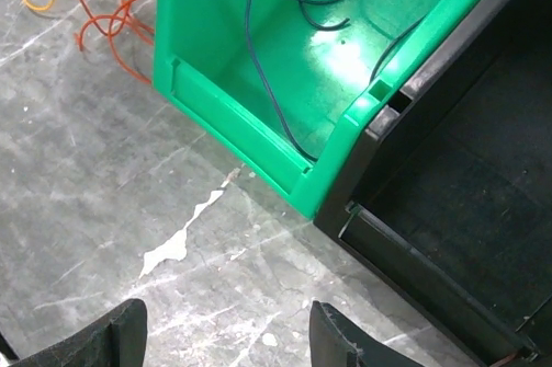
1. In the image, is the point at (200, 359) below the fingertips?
Yes.
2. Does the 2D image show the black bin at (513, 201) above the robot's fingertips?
Yes.
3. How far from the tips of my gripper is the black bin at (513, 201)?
About 17.2 cm from the black bin at (513, 201).
